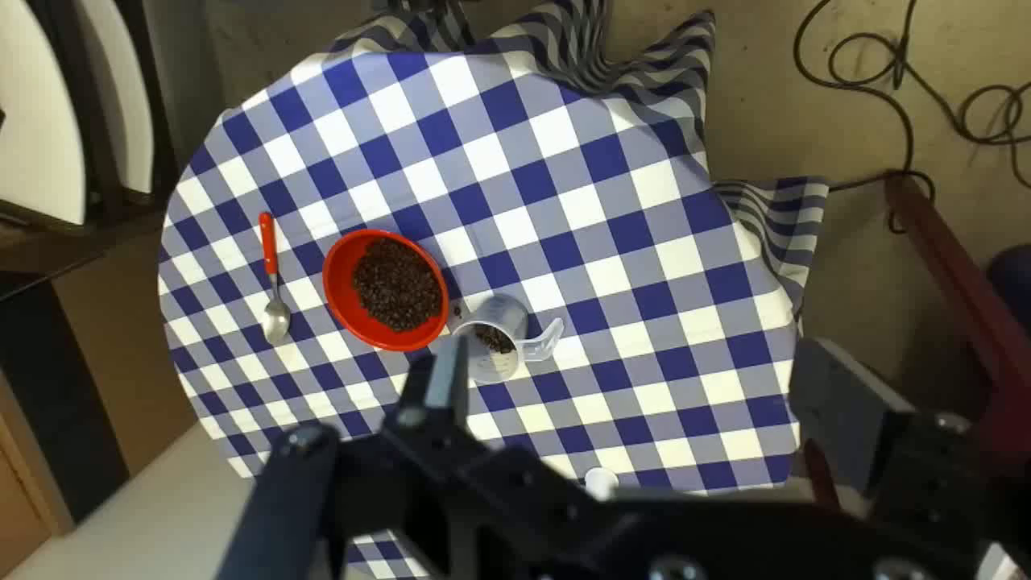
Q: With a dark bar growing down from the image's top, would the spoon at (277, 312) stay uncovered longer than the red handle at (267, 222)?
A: Yes
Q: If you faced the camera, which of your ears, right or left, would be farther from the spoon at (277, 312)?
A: Left
